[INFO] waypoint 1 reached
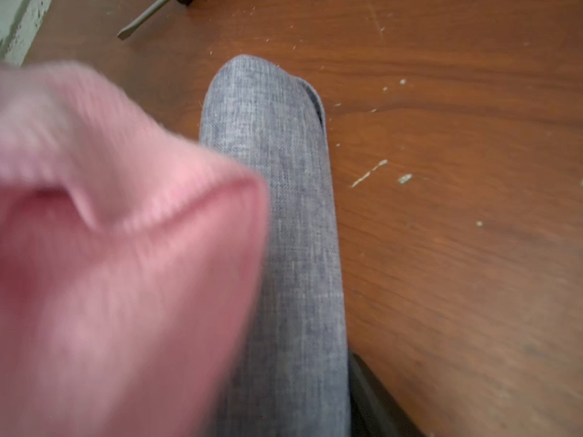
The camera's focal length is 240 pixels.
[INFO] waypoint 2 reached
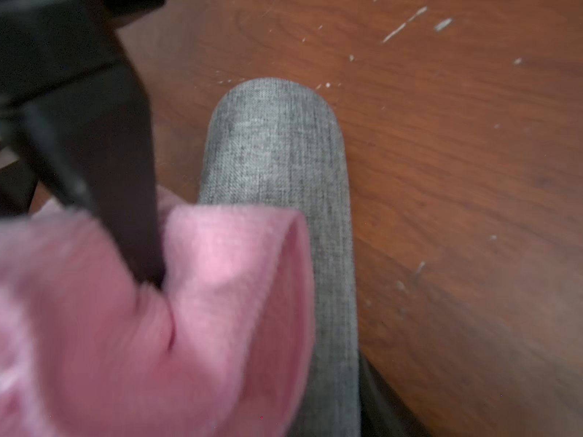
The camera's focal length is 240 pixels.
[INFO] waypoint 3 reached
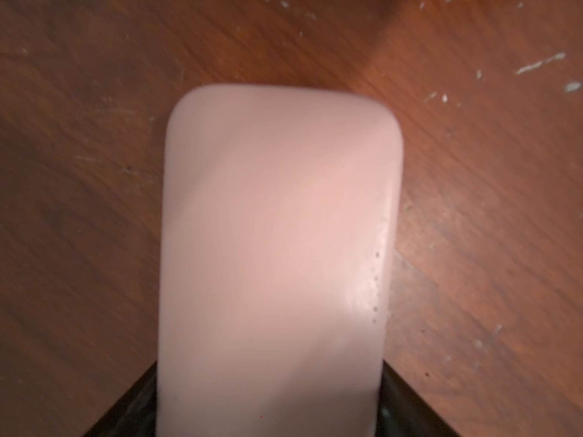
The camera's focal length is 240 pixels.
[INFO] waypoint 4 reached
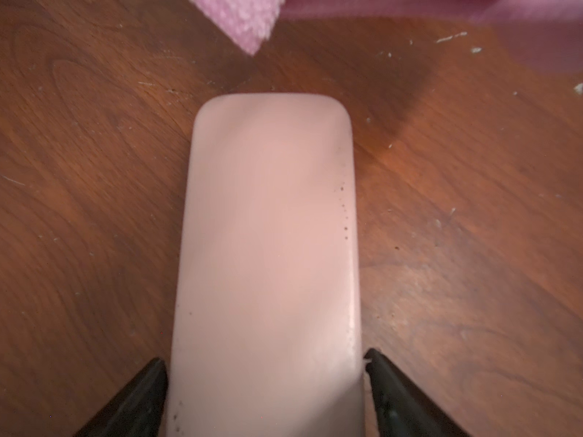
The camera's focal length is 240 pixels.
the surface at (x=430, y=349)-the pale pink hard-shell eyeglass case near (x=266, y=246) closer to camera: The pale pink hard-shell eyeglass case near (x=266, y=246).
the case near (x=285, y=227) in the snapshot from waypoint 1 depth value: 8.6 cm.
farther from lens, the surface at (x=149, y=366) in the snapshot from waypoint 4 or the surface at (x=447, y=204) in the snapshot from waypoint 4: The surface at (x=447, y=204) in the snapshot from waypoint 4.
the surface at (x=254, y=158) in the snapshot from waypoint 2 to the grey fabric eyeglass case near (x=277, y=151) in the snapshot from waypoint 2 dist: 0.9 cm.
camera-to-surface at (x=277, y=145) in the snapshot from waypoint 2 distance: 9.0 cm.
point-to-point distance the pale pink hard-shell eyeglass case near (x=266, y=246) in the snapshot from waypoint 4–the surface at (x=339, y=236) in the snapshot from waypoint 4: 2.7 cm.
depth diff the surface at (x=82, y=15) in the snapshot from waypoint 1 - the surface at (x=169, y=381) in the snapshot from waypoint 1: 25.3 cm.
